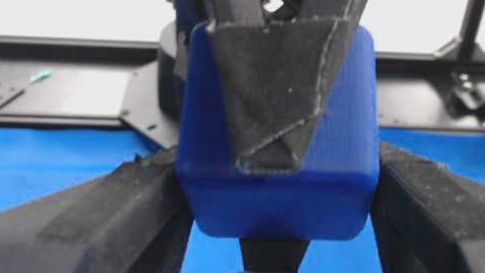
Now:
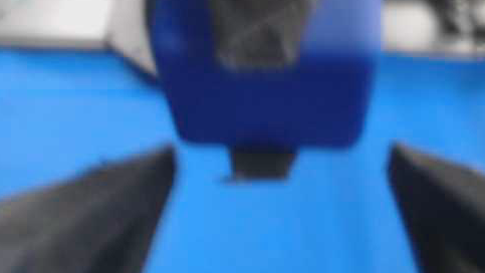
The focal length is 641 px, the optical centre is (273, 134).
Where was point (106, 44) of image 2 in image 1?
[122, 121]
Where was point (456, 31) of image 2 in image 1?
[462, 107]
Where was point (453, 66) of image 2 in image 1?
[459, 142]
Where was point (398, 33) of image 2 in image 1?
[406, 110]
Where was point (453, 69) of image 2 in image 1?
[459, 145]
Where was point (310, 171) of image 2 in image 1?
[321, 246]
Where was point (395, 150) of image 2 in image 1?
moved
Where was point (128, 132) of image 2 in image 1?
hidden
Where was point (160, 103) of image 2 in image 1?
hidden
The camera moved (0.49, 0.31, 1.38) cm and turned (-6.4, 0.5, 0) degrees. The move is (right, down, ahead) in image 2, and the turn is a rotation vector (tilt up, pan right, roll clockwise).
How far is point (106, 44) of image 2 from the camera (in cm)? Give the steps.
Same point in image 1: (122, 121)
Lens distortion: small
Without the rotation = (122, 121) rotated by (6.4, -0.5, 0) degrees = (115, 49)
Parallax in x = 115 − 106 = 9 px, too small to triangulate
Depth by eye ≈ 62.5 cm
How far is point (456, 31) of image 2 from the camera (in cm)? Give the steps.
Same point in image 1: (462, 107)
Lens distortion: small
Without the rotation = (462, 107) rotated by (6.4, -0.5, 0) degrees = (458, 35)
Parallax in y = 35 − 31 = 4 px, too small to triangulate
Depth by eye ≈ 71.6 cm
